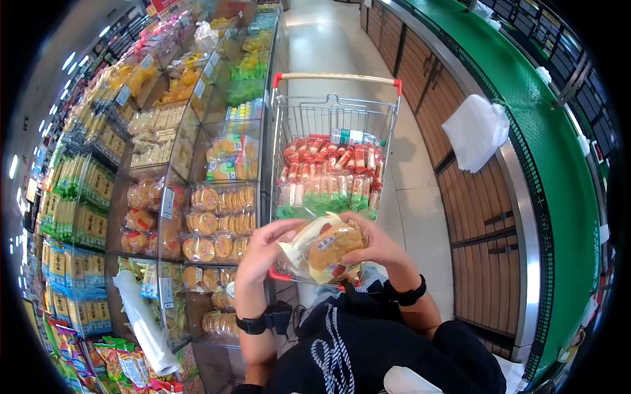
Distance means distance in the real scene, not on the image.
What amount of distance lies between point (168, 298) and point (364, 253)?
557 millimetres

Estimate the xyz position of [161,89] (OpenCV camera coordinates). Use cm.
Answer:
(-79.4, -58.1, 69.9)

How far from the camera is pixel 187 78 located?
0.679m

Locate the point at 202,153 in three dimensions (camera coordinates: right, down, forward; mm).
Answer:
(-502, -217, 795)

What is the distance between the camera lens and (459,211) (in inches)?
45.04

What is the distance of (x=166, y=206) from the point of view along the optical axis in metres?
0.503

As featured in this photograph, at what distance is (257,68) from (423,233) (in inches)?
67.59

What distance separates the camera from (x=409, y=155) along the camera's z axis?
5.047 feet

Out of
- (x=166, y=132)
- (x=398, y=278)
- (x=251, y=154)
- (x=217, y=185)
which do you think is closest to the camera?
(x=398, y=278)

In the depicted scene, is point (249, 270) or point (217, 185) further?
point (217, 185)

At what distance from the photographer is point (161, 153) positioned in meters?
0.563

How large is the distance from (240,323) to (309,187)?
0.541 m

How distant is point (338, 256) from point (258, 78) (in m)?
1.151

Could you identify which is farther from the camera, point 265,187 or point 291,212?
point 265,187

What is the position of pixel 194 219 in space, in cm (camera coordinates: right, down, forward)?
(-43.9, 6.6, 64.6)

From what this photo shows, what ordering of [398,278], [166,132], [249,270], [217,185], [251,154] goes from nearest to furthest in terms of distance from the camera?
1. [249,270]
2. [398,278]
3. [166,132]
4. [217,185]
5. [251,154]

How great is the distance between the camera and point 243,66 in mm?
1088

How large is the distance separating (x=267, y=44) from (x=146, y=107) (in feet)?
3.288

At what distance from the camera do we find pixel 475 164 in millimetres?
799

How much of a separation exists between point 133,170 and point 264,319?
75.5cm

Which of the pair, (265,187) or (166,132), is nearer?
(166,132)

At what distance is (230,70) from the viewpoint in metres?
1.046

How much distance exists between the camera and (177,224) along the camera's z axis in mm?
605
